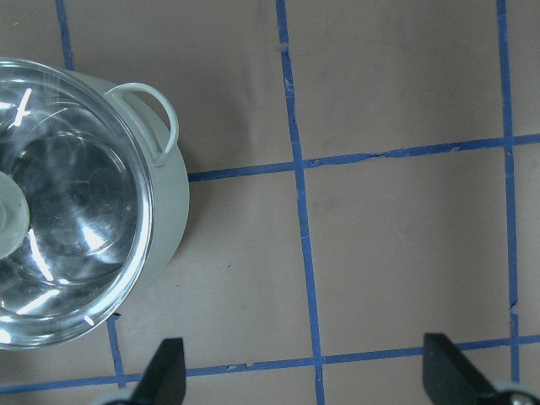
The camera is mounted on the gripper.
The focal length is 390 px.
Measured from the fingertips, the pot at pixel (94, 187) is 33.4 centimetres away.
